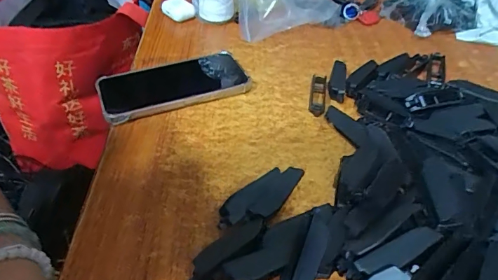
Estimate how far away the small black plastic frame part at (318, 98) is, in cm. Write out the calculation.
Edge pixels: (319, 75), (316, 116)
Real size across the line of sight ≈ 4.7 cm
Size in pixels = √((319 − 316)² + (116 − 75)²) = 41 px
Focal length ≈ 410 px
Depth = focal length × real size ÷ size in pixels = 410 × 4.7 ÷ 41 = 47.0 cm
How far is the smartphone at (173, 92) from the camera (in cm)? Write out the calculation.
Edge pixels: (100, 103), (242, 67)
Real size across the line of sight ≈ 16.9 cm
Size in pixels = √((242 − 100)² + (103 − 67)²) = 146 px
Depth = focal length × real size ÷ size in pixels = 410 × 16.9 ÷ 146 = 47.5 cm
